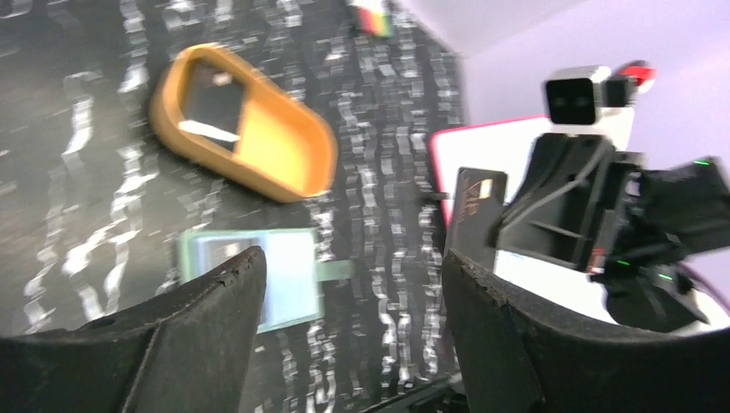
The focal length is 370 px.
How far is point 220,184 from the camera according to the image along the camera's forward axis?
0.372m

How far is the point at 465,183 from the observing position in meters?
0.208

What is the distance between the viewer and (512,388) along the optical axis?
0.264ft

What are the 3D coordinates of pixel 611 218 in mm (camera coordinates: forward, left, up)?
(267, -183, -6)

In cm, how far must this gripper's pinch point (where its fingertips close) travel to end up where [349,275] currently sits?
34.7

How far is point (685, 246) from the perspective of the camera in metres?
0.301

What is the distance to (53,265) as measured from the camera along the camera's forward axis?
10.27 inches

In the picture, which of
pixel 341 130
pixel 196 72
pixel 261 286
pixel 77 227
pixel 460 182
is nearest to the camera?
pixel 261 286

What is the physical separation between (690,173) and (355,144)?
0.380 meters

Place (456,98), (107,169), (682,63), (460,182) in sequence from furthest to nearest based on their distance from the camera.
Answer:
1. (456,98)
2. (682,63)
3. (107,169)
4. (460,182)

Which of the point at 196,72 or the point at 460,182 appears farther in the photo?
the point at 196,72

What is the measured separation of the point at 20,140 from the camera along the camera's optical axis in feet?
0.850

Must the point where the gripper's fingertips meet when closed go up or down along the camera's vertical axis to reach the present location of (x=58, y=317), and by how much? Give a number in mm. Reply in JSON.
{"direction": "down", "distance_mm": 58}

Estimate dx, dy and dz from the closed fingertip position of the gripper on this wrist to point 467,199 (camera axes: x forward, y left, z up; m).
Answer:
(0.062, -0.065, 0.024)

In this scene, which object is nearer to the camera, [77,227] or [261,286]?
[261,286]

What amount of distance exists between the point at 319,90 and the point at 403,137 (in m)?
0.201

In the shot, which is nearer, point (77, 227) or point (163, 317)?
point (163, 317)

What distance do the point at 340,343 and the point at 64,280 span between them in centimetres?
29.1

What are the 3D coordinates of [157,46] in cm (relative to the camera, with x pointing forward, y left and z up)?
(34.8, 19.0, 15.5)

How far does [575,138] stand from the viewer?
28.0 centimetres

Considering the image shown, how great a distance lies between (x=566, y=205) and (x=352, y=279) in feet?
0.952

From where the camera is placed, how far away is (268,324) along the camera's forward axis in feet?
1.220

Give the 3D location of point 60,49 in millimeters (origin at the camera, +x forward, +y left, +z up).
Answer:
(288, 234, 126)

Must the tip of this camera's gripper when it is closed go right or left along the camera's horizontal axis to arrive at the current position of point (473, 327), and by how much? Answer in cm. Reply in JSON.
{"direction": "right", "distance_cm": 3.6}

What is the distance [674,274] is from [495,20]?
71.4cm

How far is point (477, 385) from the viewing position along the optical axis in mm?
104

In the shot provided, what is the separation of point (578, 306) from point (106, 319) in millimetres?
733
